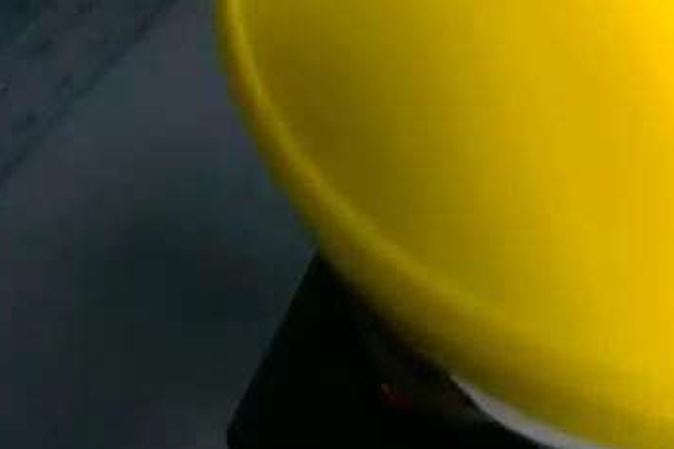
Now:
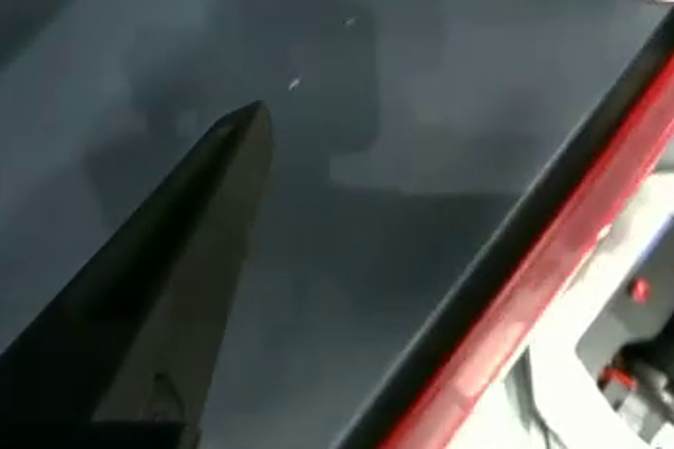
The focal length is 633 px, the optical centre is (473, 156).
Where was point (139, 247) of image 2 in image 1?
on the gripper
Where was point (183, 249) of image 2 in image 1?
on the gripper
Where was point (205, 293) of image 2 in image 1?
on the gripper
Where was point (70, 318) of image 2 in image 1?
on the gripper
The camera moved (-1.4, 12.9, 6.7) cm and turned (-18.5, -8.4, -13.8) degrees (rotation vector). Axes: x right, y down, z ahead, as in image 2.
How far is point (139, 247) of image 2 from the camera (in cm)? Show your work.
In image 1: it moves with the camera, so can't triangulate
Depth ≈ 8.6 cm
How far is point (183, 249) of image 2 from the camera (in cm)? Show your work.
In image 1: it moves with the camera, so can't triangulate
Depth ≈ 8.8 cm
